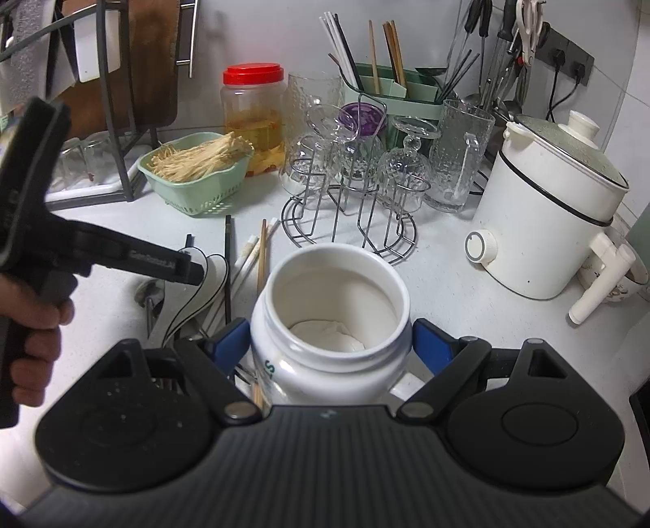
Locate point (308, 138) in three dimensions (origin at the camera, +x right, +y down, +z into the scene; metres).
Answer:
(-0.023, -0.128, 0.329)

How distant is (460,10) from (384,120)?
32.7 cm

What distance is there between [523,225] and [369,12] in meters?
0.40

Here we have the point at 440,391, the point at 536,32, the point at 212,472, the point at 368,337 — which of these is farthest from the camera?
the point at 536,32

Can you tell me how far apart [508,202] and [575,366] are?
206 mm

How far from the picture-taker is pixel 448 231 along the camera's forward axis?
0.39 m

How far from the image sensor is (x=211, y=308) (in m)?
0.26

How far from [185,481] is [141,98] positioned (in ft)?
1.62

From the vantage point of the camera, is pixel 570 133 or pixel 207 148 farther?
pixel 207 148

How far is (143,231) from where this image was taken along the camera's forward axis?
328mm

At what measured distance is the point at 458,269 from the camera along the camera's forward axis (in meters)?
0.34

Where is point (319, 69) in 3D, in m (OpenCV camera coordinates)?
(-0.016, -0.300, 0.437)

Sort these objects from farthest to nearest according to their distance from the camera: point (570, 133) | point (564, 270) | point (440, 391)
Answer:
point (564, 270)
point (570, 133)
point (440, 391)

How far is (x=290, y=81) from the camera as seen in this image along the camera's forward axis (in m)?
0.39

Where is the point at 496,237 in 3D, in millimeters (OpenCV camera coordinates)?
(191, -14, 306)

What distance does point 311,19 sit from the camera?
1.233 ft

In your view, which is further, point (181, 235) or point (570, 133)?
point (181, 235)

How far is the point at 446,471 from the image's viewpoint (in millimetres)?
38

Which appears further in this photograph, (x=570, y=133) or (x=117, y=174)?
(x=117, y=174)

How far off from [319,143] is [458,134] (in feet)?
0.59

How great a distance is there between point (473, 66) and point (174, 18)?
498 millimetres

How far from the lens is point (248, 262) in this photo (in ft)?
1.00

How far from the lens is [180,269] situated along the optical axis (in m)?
0.18
